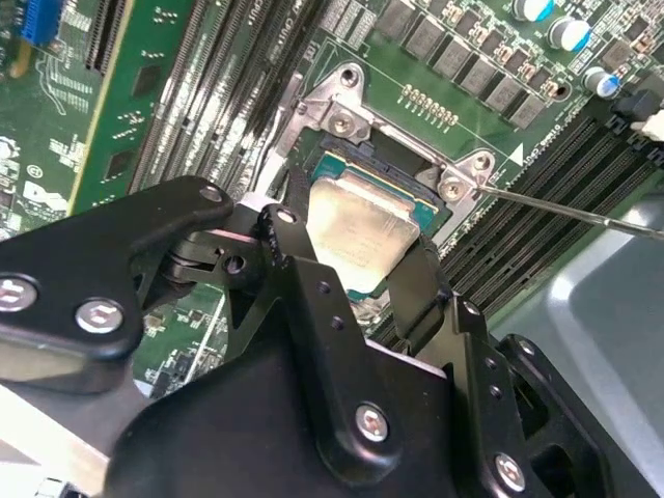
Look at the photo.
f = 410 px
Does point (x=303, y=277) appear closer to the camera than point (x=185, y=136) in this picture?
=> yes
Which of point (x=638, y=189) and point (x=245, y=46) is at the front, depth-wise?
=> Point (x=245, y=46) is the nearer one.
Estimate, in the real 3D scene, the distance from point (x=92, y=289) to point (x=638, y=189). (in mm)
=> About 178 mm, straight-line.
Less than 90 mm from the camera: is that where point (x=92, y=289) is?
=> yes
